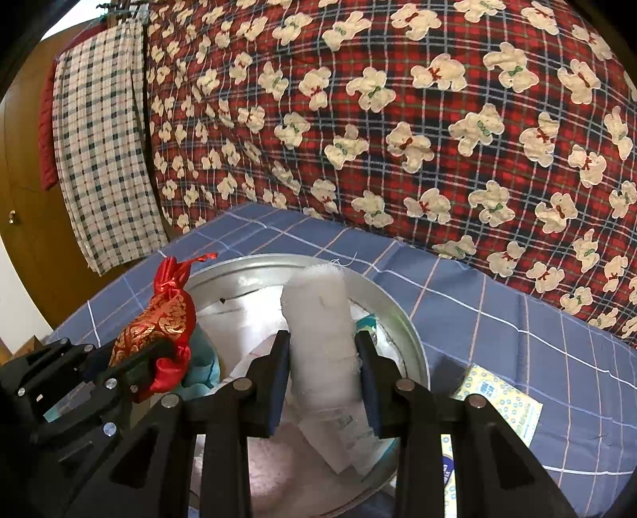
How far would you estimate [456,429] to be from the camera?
0.062 meters

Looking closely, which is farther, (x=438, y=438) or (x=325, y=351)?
(x=325, y=351)

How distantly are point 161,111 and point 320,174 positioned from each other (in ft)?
2.135

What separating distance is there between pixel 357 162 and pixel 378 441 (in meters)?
0.367

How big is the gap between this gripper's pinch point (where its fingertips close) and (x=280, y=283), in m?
0.181

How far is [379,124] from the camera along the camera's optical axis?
0.976ft

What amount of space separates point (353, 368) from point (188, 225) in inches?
33.68

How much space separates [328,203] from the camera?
45.0 cm

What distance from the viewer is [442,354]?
244 millimetres

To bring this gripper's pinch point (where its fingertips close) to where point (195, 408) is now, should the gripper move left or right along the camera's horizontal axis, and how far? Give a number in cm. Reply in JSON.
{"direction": "left", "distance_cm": 4.4}

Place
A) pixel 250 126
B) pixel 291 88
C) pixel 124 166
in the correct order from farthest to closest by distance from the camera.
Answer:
pixel 124 166 → pixel 250 126 → pixel 291 88

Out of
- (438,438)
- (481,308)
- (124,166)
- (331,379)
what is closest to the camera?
(438,438)

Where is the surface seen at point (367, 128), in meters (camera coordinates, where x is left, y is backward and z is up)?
(-0.068, -0.310, 0.216)

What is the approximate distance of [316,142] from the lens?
0.372 metres

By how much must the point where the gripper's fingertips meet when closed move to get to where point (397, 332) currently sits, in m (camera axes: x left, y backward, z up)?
(-0.071, -0.092, -0.019)

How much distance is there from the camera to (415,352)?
0.613ft

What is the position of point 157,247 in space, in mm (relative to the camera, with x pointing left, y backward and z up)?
(659, -816, 108)

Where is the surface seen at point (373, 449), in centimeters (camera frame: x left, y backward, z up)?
(-3.3, -12.3, -11.0)

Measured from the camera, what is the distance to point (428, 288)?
32.6cm

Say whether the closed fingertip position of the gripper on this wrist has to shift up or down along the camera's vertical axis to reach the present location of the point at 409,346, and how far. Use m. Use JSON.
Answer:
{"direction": "down", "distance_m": 0.027}

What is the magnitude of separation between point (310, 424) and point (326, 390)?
0.096m

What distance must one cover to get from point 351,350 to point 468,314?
26.3 centimetres

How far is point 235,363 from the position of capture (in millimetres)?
229

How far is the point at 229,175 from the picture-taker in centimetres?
58.9

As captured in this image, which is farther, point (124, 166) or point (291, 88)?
point (124, 166)

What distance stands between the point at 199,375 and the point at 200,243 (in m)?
0.323

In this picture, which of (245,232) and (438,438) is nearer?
(438,438)
